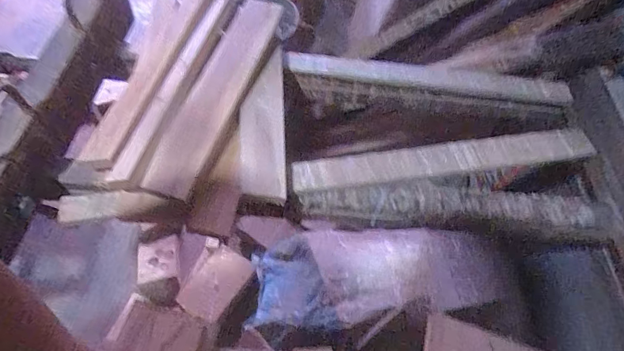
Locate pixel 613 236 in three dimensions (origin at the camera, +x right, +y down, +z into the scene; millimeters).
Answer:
(626, 126, 798)

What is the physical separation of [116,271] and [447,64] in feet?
3.758

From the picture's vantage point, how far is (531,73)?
86.5 cm

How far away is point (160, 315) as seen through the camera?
50.7 cm

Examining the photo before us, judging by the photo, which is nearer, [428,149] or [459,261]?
[428,149]

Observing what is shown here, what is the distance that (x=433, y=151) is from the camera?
736 mm

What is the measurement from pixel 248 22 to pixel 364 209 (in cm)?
51.5

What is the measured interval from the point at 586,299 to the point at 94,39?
1284 millimetres

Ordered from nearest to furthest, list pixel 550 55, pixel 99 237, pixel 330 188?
pixel 330 188, pixel 550 55, pixel 99 237

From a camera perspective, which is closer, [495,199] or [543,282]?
[495,199]

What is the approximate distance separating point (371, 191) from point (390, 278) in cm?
38.6

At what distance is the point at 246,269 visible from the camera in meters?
1.106

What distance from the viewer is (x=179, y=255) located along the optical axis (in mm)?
1211

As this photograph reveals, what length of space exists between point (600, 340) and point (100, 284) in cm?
135.5

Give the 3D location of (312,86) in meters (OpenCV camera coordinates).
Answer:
(0.001, -0.211, 0.913)

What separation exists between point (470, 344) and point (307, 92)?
67.3 centimetres

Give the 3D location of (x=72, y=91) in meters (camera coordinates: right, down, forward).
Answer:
(-0.593, -0.207, 0.951)

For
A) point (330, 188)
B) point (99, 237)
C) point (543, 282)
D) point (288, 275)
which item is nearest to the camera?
point (330, 188)

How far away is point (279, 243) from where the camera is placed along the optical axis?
3.981 ft

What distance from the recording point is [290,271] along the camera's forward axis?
3.595 ft

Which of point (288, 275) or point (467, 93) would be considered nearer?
point (467, 93)

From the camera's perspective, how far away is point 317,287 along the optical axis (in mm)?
986

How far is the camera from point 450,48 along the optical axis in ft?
4.308
